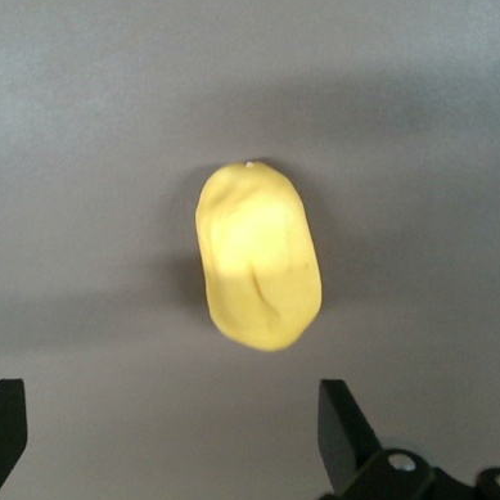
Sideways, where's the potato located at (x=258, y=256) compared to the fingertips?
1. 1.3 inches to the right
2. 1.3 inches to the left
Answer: 1
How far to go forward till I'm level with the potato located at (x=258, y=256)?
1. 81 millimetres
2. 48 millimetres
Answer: 2
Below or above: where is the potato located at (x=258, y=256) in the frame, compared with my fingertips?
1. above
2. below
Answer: 1
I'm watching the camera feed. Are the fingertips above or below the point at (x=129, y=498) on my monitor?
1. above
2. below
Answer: 1
